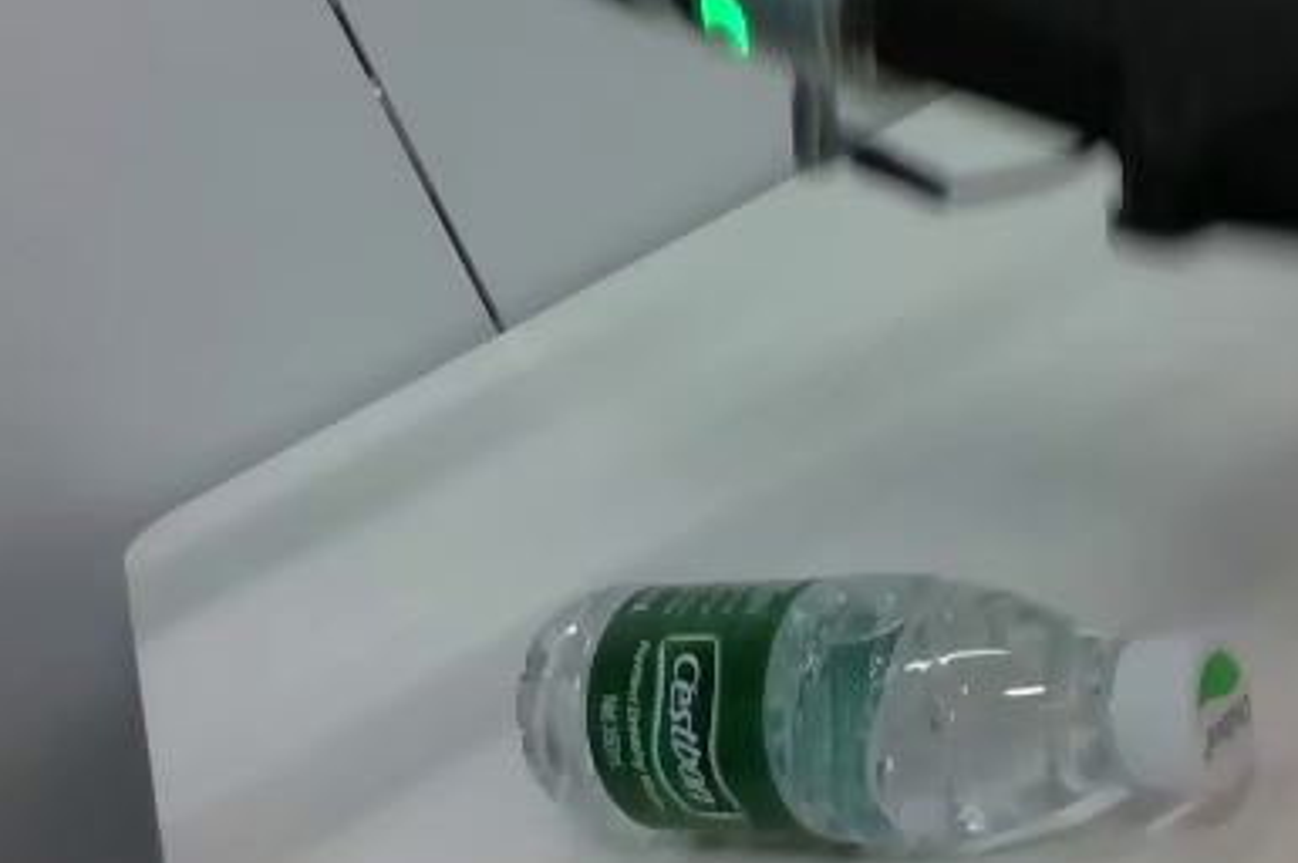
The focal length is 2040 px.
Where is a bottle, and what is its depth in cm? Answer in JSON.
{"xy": [885, 716], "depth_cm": 44.5}
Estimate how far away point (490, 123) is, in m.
0.903
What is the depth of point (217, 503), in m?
0.880
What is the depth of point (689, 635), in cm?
47.7
